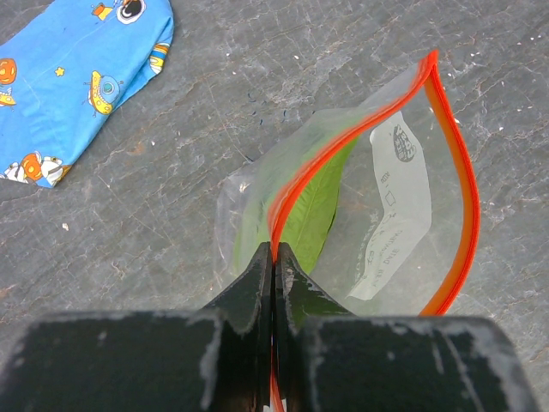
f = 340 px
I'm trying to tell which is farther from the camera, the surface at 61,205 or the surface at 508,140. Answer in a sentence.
I think the surface at 61,205.
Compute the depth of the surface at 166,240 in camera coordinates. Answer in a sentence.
It's about 14.7 inches away.
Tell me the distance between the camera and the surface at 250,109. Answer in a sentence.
The camera is 14.8 inches from the surface at 250,109.
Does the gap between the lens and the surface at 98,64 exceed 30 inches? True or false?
False.
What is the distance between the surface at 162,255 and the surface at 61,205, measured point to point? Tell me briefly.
approx 5.6 inches
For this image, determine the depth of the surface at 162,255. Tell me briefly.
14.7 inches or so.
